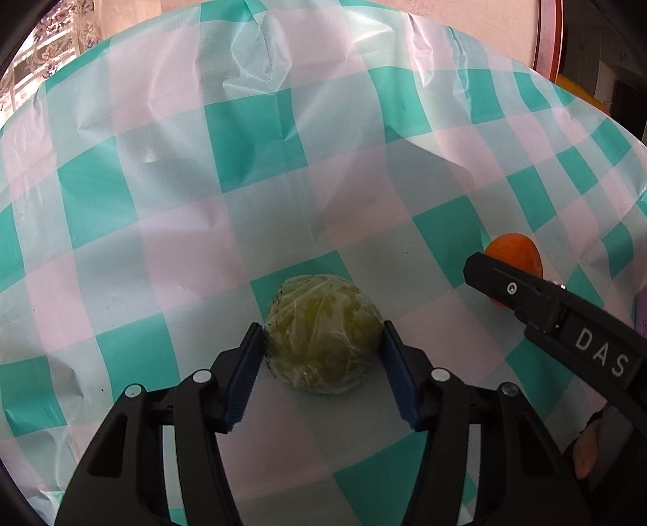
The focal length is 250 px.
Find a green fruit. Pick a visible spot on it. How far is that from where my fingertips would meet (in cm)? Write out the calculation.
Where the fingertips would meet: pixel (321, 331), depth ≈ 13.1 cm
Green fruit: pixel (322, 325), depth ≈ 9.7 cm
Forward = object depth - fingertip depth = 9.7 - 13.1 = -3.4 cm
Right of the fingertips ≈ 0.0 cm
Down from the fingertips ≈ -1.1 cm
Straight-line distance = √(forward² + right² + down²) = √((-3.4)² + 0.0² + (-1.1)²) = 3.6 cm
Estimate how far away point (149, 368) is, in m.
0.11
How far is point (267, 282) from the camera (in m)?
0.14
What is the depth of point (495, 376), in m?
0.10
